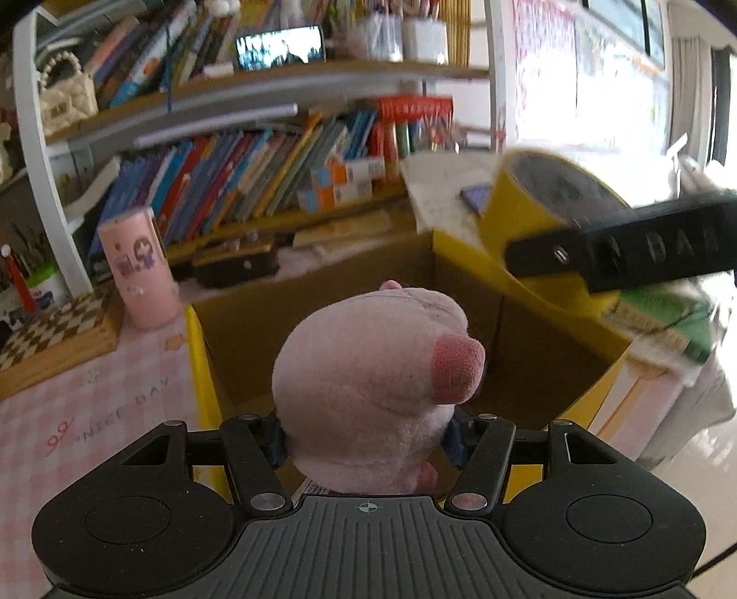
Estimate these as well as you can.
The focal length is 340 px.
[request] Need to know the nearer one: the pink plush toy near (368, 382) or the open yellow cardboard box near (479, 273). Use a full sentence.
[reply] The nearer to the camera, of the pink plush toy near (368, 382) and the open yellow cardboard box near (479, 273), is the pink plush toy.
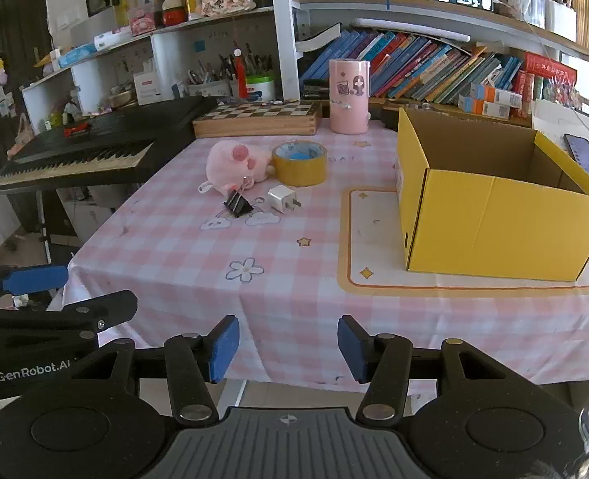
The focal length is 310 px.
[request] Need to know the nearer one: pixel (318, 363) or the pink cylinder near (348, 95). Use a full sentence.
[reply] The nearer to the camera, of pixel (318, 363) and the pink cylinder near (348, 95), is pixel (318, 363).
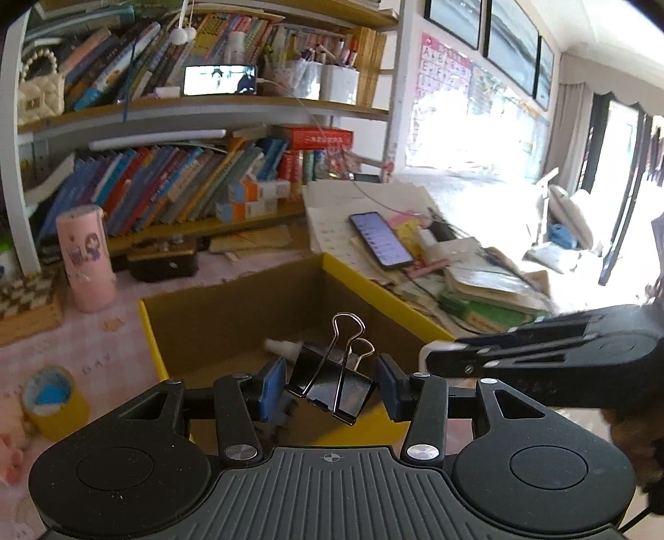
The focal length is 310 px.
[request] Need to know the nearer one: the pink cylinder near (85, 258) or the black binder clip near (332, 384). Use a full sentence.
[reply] The nearer to the camera, of the pink cylinder near (85, 258) and the black binder clip near (332, 384), is the black binder clip.
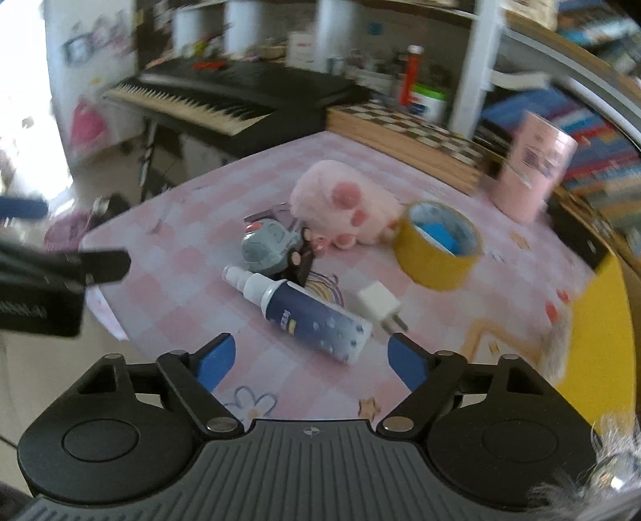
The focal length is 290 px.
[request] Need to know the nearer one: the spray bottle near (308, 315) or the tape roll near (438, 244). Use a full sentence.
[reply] The nearer to the camera, of the spray bottle near (308, 315) and the tape roll near (438, 244), is the spray bottle.
